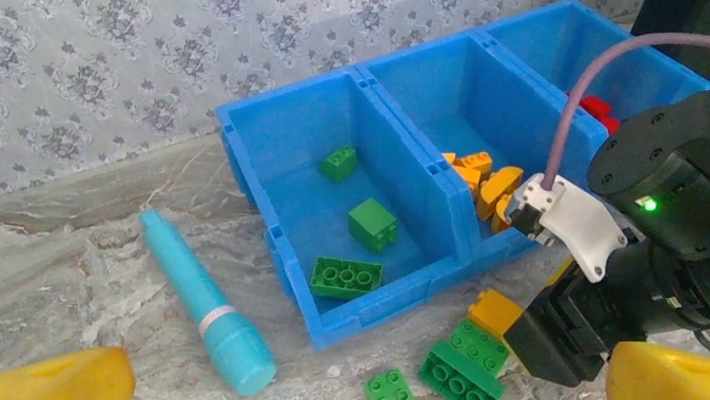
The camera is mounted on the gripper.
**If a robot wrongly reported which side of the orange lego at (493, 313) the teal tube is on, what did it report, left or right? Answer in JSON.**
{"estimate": "right"}

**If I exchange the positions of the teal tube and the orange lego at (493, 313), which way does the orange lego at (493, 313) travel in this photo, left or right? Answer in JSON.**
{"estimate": "left"}

